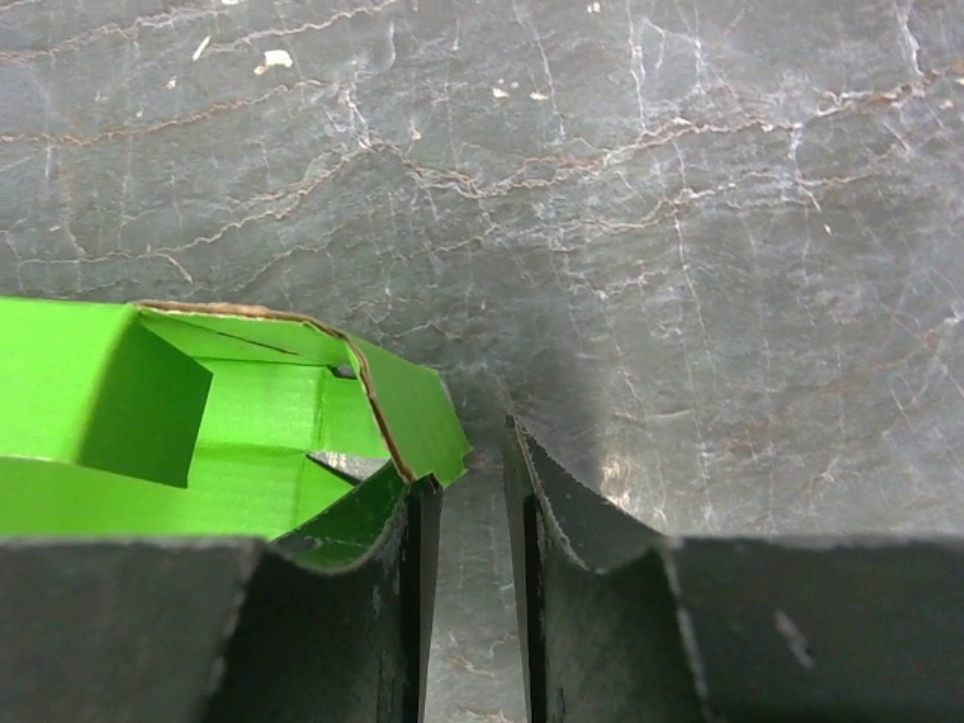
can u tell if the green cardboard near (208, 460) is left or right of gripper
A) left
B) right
A) left
